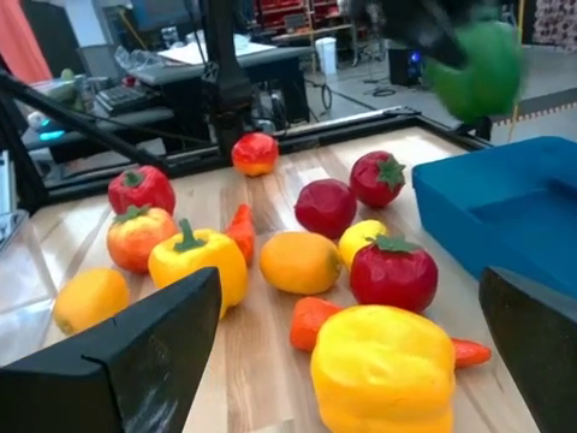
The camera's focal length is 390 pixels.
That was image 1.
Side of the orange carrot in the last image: right.
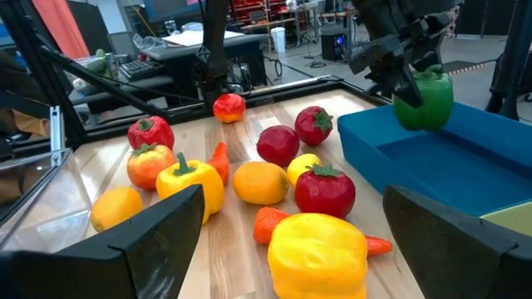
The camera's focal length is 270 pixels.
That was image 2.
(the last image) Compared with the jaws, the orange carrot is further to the right in the image.
